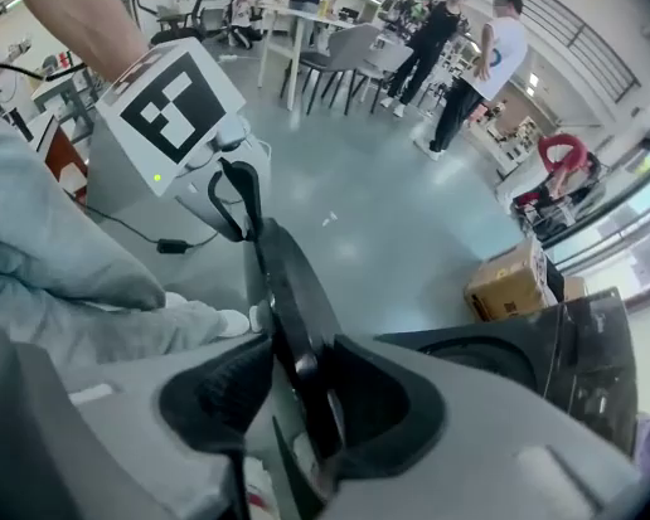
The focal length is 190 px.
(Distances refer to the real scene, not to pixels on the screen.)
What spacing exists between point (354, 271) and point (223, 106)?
2.956 ft

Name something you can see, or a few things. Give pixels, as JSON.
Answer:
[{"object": "door", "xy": [290, 287]}]

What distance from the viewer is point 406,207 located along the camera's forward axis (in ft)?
4.202

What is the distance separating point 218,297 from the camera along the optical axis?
0.700 m

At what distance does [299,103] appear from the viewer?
1358 millimetres

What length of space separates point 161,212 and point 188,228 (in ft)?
0.605

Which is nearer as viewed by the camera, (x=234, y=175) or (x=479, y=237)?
(x=234, y=175)

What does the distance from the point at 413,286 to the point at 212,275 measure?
1044 millimetres

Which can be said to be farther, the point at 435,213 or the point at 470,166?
the point at 470,166

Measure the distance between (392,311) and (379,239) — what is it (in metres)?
0.402

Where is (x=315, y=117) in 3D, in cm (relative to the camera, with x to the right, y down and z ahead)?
(-5.4, -118.8, 134.2)

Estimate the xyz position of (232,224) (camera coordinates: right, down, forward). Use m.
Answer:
(-0.109, -0.041, 0.205)

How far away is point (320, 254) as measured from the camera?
922mm

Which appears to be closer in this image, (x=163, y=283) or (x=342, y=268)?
(x=163, y=283)

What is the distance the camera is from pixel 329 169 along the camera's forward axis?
1154mm

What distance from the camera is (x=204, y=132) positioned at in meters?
0.104

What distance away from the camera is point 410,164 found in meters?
1.530

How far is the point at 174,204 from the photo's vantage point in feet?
2.426
